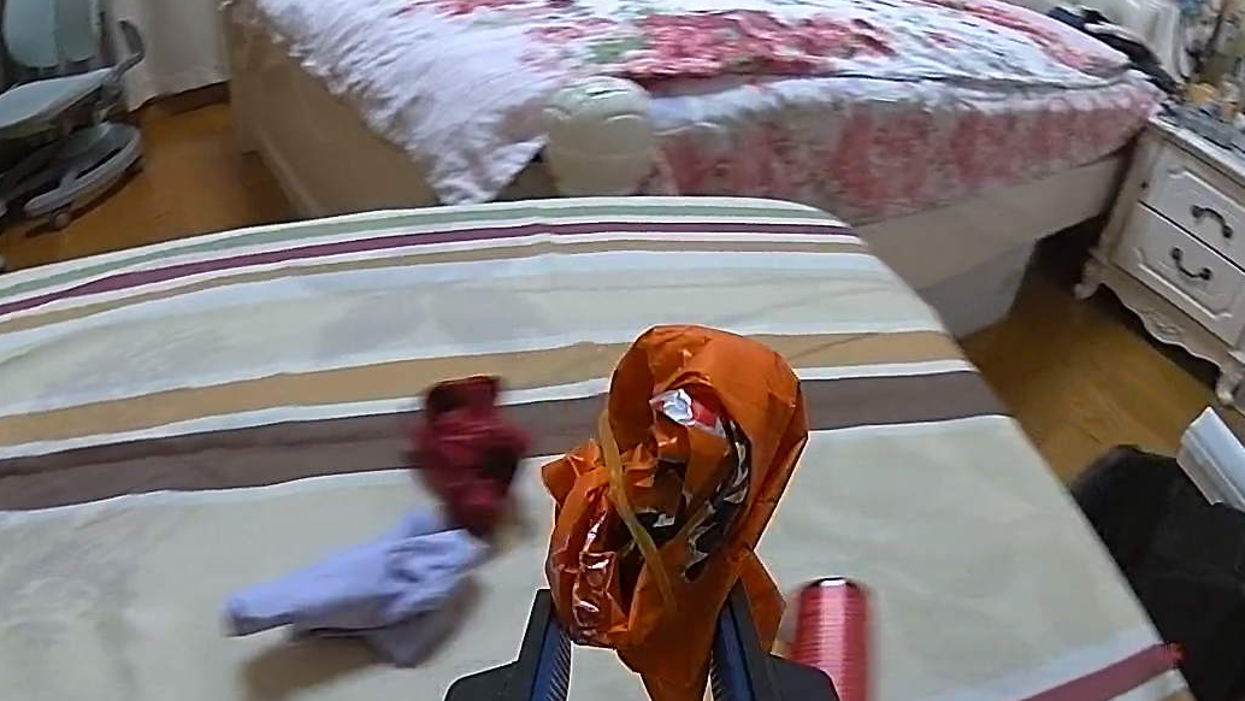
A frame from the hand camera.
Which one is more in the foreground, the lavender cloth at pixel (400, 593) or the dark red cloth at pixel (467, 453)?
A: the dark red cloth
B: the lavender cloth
B
